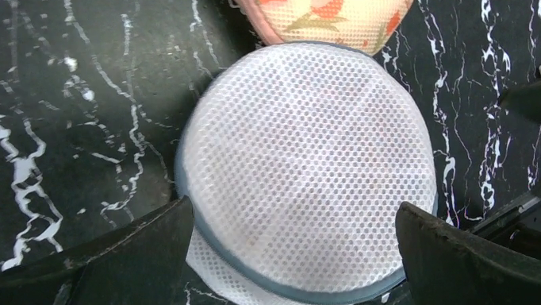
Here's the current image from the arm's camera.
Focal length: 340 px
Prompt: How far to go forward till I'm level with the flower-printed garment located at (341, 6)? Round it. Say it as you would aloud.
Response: seventeen centimetres

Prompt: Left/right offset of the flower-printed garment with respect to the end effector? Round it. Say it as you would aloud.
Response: right three centimetres

